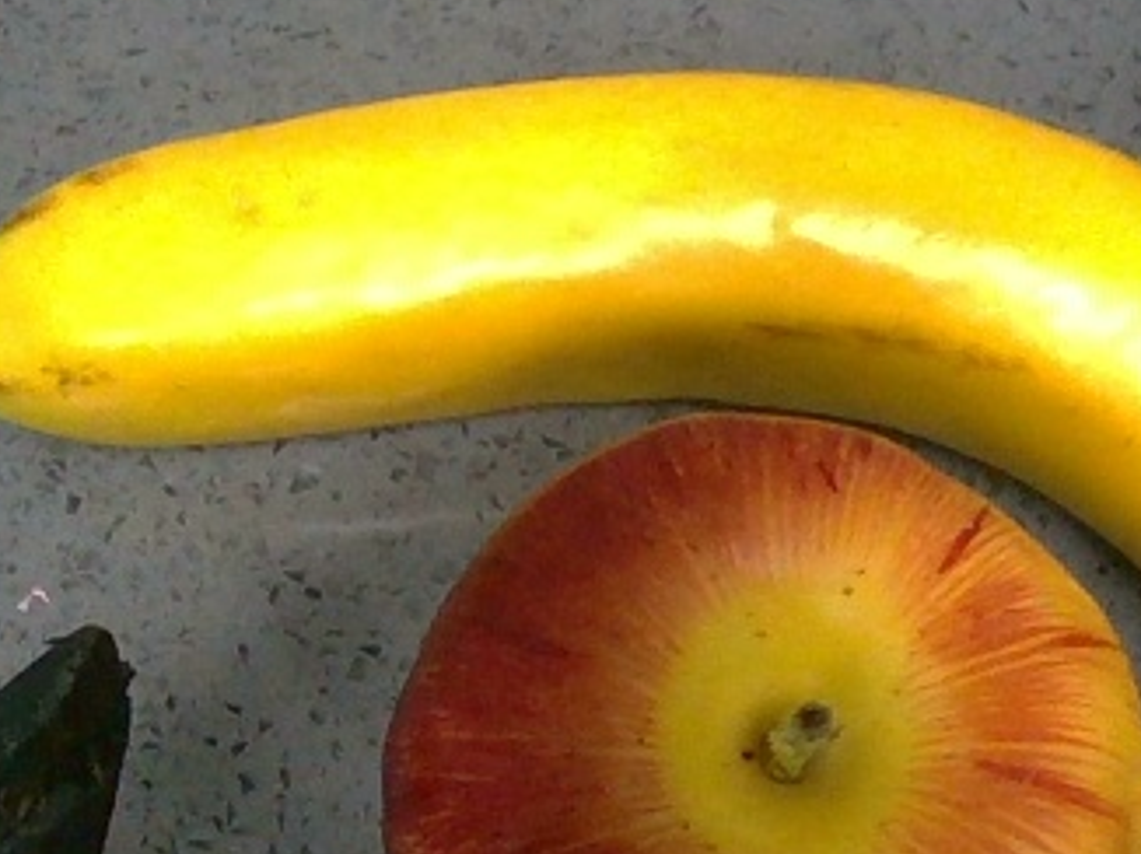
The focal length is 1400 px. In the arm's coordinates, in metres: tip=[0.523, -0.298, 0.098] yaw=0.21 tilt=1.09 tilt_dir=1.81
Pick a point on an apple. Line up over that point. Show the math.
Apple: at (771, 789)
Where the gripper would land: (679, 690)
Offset right in the image ≈ 0.007 m
Offset up in the image ≈ -0.008 m
Image right, in the arm's axes = (cos(yaw), sin(yaw)) = (cos(0.21), sin(0.21)) = (0.978, 0.208)
Image up, in the arm's axes = (-sin(yaw), cos(yaw)) = (-0.208, 0.978)
Move = offset right · image right + offset up · image up = 0.007 · (0.978, 0.208) + (-0.008) · (-0.208, 0.978) = (0.009, -0.006) m
New position = tip + move = (0.523, -0.298) + (0.009, -0.006) = (0.532, -0.304) m
Length of the move = √(0.009² + (-0.006)²) = 0.011 m
Already lined up (within 0.02 m)? 0.011 < 0.02, so yes
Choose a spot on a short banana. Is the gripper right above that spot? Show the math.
Short banana: at (736, 285)
Where the gripper would land: (679, 690)
Offset right in the image ≈ 0.010 m
Offset up in the image ≈ 0.057 m
Image right, in the arm's axes = (cos(yaw), sin(yaw)) = (cos(0.21), sin(0.21)) = (0.978, 0.208)
Image up, in the arm's axes = (-sin(yaw), cos(yaw)) = (-0.208, 0.978)
Move = offset right · image right + offset up · image up = 0.010 · (0.978, 0.208) + 0.057 · (-0.208, 0.978) = (-0.002, 0.058) m
New position = tip + move = (0.523, -0.298) + (-0.002, 0.058) = (0.521, -0.240) m
Length of the move = √((-0.002)² + 0.058²) = 0.058 m
Lined up (within 0.02 m)? 0.058 ≥ 0.02, so no
